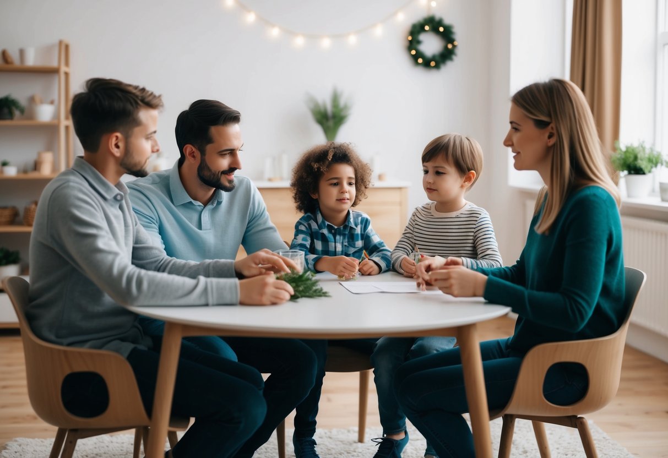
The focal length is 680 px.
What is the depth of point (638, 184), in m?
3.568
